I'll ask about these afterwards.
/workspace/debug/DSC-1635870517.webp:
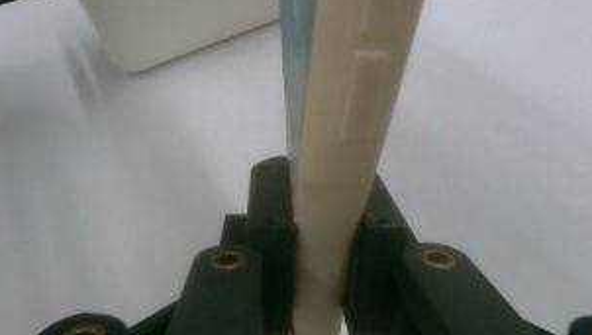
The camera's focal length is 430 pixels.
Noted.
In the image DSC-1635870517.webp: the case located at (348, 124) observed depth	0.066 m
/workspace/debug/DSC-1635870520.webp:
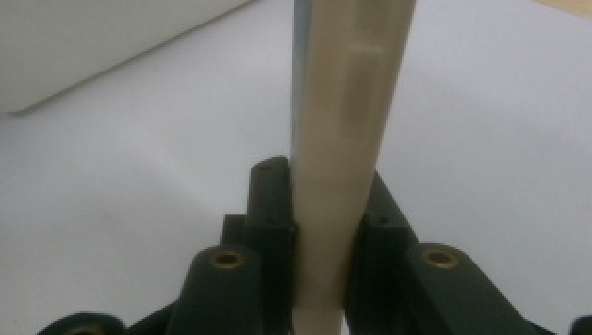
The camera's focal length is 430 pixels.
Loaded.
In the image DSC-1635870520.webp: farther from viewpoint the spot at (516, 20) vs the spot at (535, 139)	The spot at (516, 20)
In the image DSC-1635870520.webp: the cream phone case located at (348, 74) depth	0.062 m
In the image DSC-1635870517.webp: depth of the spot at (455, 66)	0.308 m
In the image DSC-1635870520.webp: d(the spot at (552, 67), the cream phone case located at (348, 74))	0.297 m
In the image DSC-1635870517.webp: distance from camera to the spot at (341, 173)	0.071 m
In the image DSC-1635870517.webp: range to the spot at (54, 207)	0.254 m
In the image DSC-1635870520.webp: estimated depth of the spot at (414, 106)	0.282 m
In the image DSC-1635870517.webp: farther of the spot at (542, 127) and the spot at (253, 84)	The spot at (253, 84)
